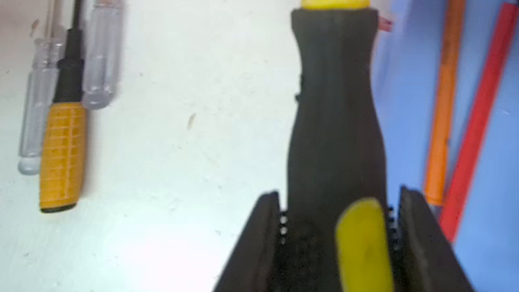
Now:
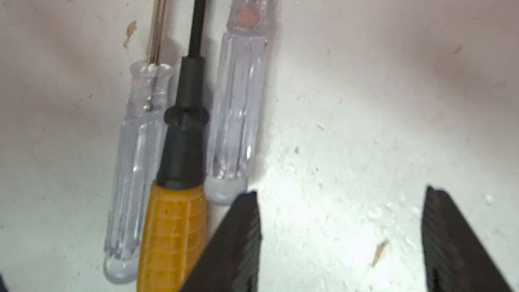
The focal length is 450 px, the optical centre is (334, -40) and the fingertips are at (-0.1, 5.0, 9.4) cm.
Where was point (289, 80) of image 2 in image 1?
[134, 35]
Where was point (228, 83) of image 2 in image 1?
[94, 38]
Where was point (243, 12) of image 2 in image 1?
out of view
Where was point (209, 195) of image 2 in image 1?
[85, 105]
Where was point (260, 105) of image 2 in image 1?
[116, 51]
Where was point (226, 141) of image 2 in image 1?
[95, 74]
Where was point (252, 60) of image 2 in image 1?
[109, 23]
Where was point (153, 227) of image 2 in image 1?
[48, 129]
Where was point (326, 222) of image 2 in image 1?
[158, 109]
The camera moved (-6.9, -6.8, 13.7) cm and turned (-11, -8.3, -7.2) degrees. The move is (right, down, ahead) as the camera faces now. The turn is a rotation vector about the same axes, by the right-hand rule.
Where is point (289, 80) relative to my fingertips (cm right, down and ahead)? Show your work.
In image 1: (134, 35)
Lens distortion: small
With the camera's turn undone = (134, 35) rotated by (11, 8.3, 7.2) degrees = (207, -74)
Parallax in y = -74 - 80 = -154 px
Pixels from centre = -74 - (-40) = -34 px
Depth = (focal length * move down - pixels from centre * move ahead) / parallax = (450 * (-6.8) - (-34) * 13.7) / (-154) = (-3060 - (-465.8)) / (-154) = -2594.2 / (-154) = 16.8 cm
Right of the camera ~ -1.7 cm
Down from the camera ~ 4.2 cm
From the fingertips = (right, down, depth) - fingertips = (-1.7, 4.2, 16.8) - (-0.1, 5.0, 9.4) = (-1.6, -0.8, 7.4) cm
Is that point where the fingertips would close? no
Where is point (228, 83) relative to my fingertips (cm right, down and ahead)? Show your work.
In image 1: (94, 38)
Lens distortion: small
With the camera's turn undone = (94, 38) rotated by (11, 8.3, 7.2) degrees = (172, -76)
Parallax in y = -76 - 83 = -159 px
Pixels from centre = -76 - (-40) = -36 px
Depth = (focal length * move down - pixels from centre * move ahead) / parallax = (450 * (-6.8) - (-36) * 13.7) / (-159) = (-3060 - (-493.2)) / (-159) = -2566.8 / (-159) = 16.1 cm
Right of the camera ~ -3.8 cm
Down from the camera ~ 4.2 cm
From the fingertips = (right, down, depth) - fingertips = (-3.8, 4.2, 16.1) - (-0.1, 5.0, 9.4) = (-3.7, -0.8, 6.7) cm
Is that point where the fingertips would close? no
